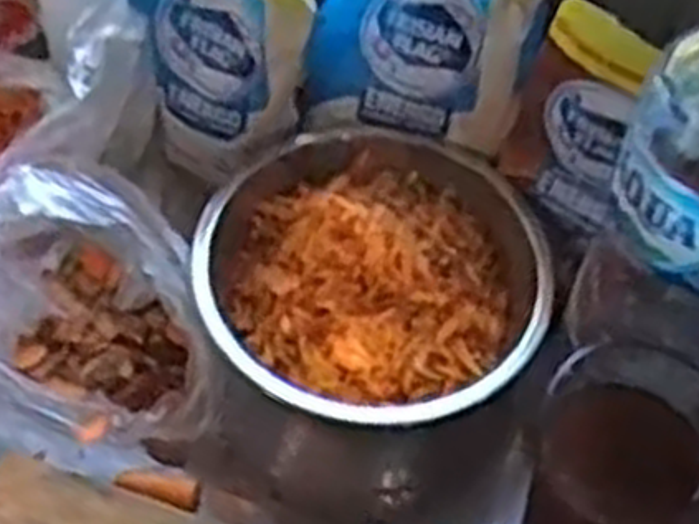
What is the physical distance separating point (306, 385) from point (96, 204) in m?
0.149

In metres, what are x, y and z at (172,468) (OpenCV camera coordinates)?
(-0.094, 0.110, 0.677)

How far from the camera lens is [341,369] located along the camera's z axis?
67.8cm

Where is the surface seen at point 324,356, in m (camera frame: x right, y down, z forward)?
(-0.013, 0.050, 0.682)

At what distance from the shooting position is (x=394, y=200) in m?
0.721

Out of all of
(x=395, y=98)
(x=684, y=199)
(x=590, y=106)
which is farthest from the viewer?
(x=395, y=98)

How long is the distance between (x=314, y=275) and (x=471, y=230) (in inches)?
4.18

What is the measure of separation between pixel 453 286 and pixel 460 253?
0.084ft

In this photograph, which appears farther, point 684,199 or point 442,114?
point 442,114

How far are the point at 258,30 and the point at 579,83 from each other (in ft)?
0.575

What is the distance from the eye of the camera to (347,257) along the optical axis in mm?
670

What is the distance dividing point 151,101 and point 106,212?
0.085m

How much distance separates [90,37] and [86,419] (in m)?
0.208

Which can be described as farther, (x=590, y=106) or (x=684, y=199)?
(x=590, y=106)

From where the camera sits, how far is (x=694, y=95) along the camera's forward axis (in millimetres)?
579

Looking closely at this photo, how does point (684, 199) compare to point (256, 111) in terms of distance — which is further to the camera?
point (256, 111)

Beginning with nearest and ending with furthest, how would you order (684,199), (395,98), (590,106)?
(684,199)
(590,106)
(395,98)

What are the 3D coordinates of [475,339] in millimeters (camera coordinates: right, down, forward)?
(69, 42, 699)

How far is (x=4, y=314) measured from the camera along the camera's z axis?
697mm

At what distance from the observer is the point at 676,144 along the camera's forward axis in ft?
1.943

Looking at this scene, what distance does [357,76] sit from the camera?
0.742 metres

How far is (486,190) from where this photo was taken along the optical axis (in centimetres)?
74.2

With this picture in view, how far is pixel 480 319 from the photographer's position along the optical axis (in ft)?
2.308
